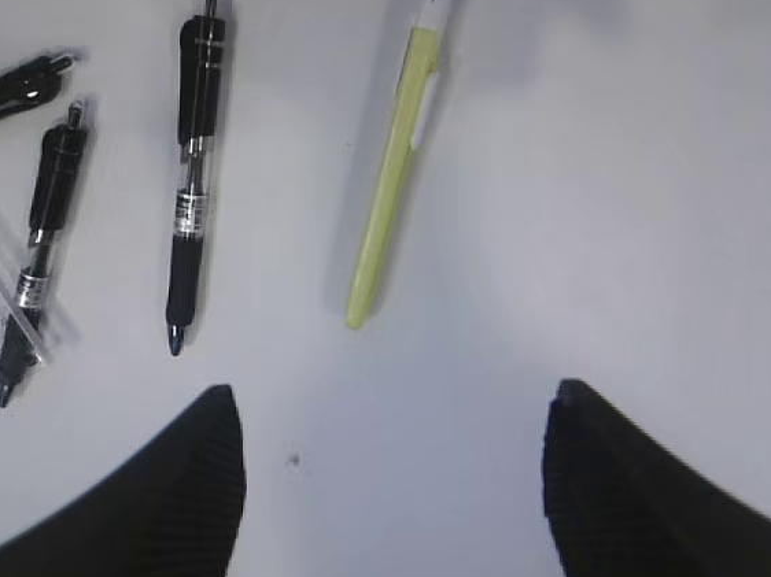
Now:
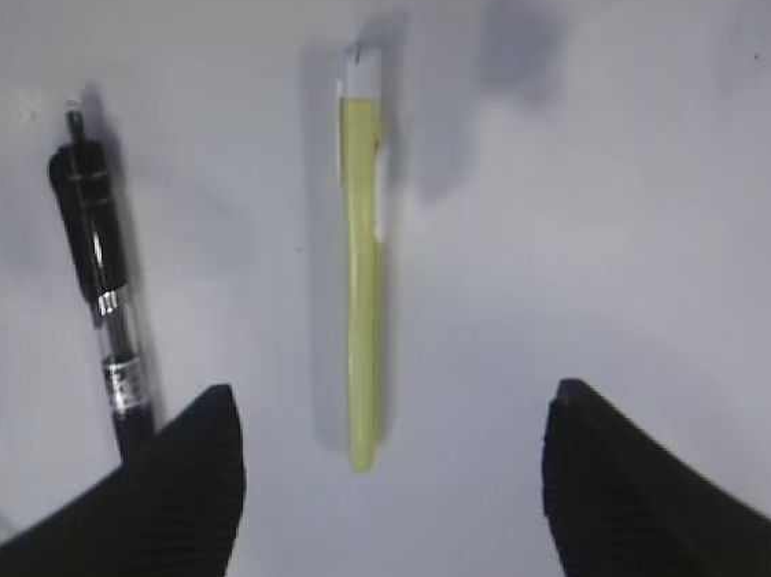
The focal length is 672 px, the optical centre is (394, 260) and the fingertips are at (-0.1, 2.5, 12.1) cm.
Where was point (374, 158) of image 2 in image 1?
[425, 82]
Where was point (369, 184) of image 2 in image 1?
[416, 101]
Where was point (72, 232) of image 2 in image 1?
[184, 83]
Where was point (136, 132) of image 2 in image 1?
[251, 23]
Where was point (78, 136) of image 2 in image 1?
[211, 12]
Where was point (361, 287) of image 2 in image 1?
[387, 184]
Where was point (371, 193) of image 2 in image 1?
[415, 109]
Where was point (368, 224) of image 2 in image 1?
[407, 132]
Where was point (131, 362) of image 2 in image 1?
[200, 197]
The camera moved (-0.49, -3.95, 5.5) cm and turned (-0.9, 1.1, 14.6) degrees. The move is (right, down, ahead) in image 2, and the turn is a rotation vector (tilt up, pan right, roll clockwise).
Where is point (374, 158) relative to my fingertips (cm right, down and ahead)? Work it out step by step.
Match in image 1: (425, 82)
Lens distortion: small
Corrected for the turn = (425, 82) rotated by (0.9, -1.1, -14.6) degrees = (365, 70)
Disparity in y = 70 - 158 = -88 px
Pixels from centre = 70 - 260 = -190 px
Depth = (focal length * move down - pixels from centre * move ahead) / disparity = (672 * (-3.95) - (-190) * 5.5) / (-88) = (-2654.4 - (-1045)) / (-88) = -1609.4 / (-88) = 18.3 cm
Right of the camera = (x - centre x) * depth / focal length = (374 - 394) * 18.3 / 672 = -0.5 cm
Down from the camera = (y - centre y) * depth / focal length = (158 - 260) * 18.3 / 672 = -2.8 cm
Offset = (right, down, depth) - fingertips = (-0.5, -2.8, 18.3) - (-0.1, 2.5, 12.1) = (-0.4, -5.3, 6.2) cm
Between the fingers? no
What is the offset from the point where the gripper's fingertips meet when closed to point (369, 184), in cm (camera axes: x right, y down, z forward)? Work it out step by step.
Match in image 1: (416, 101)
Lens distortion: small
Corrected for the turn = (416, 101) rotated by (0.9, -1.1, -14.6) degrees = (361, 91)
Disparity in y = 91 - 184 = -93 px
Pixels from centre = 91 - 260 = -169 px
Depth = (focal length * move down - pixels from centre * move ahead) / disparity = (672 * (-3.95) - (-169) * 5.5) / (-93) = (-2654.4 - (-929.5)) / (-93) = -1724.9 / (-93) = 18.5 cm
Right of the camera = (x - centre x) * depth / focal length = (369 - 394) * 18.5 / 672 = -0.7 cm
Down from the camera = (y - centre y) * depth / focal length = (184 - 260) * 18.5 / 672 = -2.1 cm
Offset = (right, down, depth) - fingertips = (-0.7, -2.1, 18.5) - (-0.1, 2.5, 12.1) = (-0.6, -4.6, 6.4) cm
Between the fingers? no
